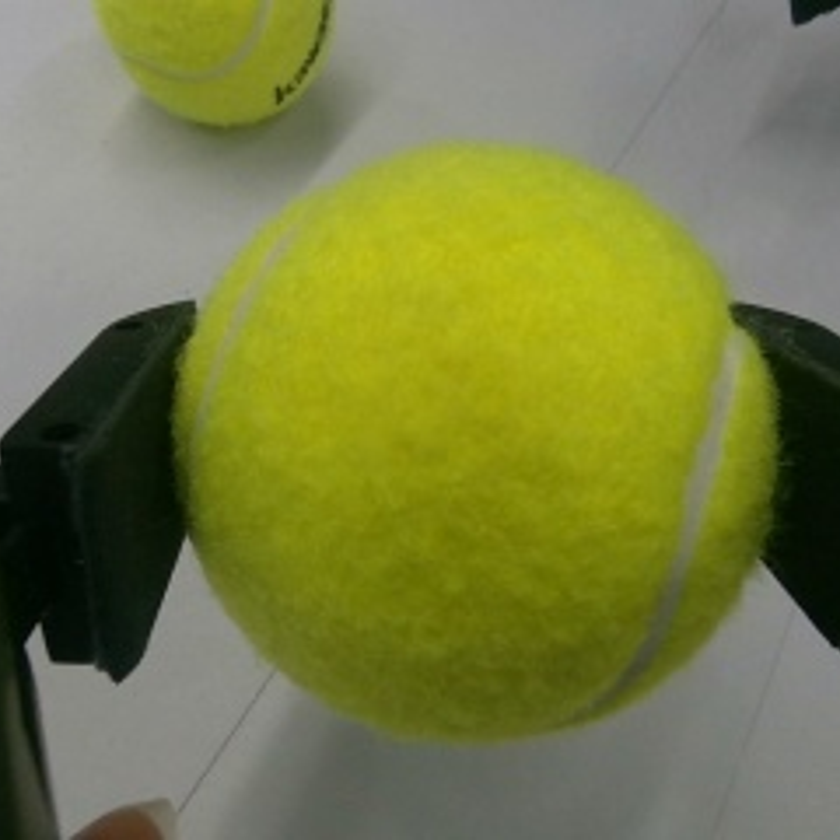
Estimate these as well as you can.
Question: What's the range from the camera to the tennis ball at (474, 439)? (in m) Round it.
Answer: The tennis ball at (474, 439) appears at a camera distance of 0.07 metres.

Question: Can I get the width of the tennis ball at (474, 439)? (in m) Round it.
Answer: The estimated width of the tennis ball at (474, 439) is 0.07 metres.

